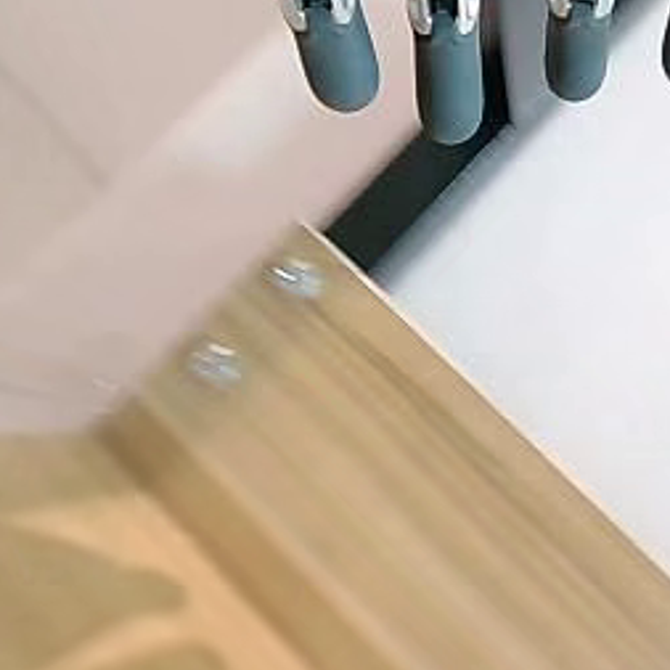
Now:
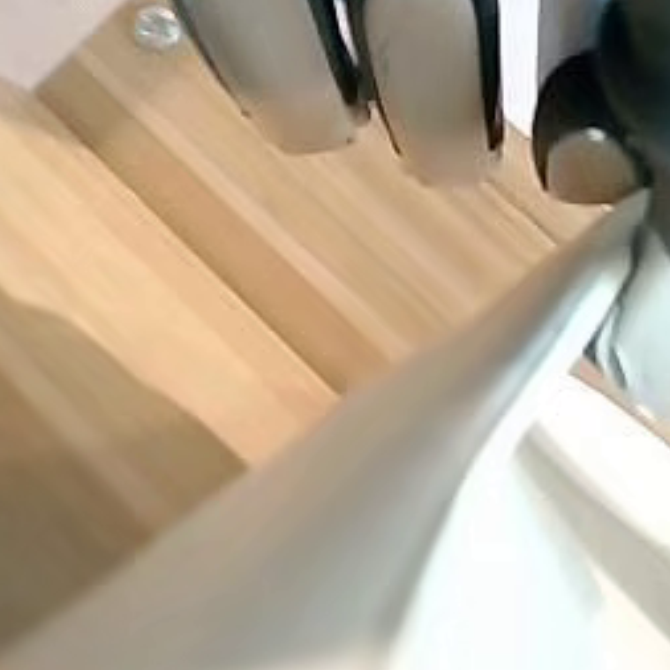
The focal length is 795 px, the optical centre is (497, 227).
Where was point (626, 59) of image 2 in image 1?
on the gripper
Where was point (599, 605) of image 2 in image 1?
out of view
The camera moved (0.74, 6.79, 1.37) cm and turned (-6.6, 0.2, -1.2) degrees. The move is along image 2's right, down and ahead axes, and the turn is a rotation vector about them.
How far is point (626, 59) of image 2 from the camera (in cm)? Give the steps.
Same point in image 1: it moves with the camera, so can't triangulate
Depth by eye ≈ 6.7 cm
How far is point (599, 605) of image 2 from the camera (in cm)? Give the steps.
Same point in image 1: out of view, so can't triangulate
Depth by eye ≈ 12.5 cm
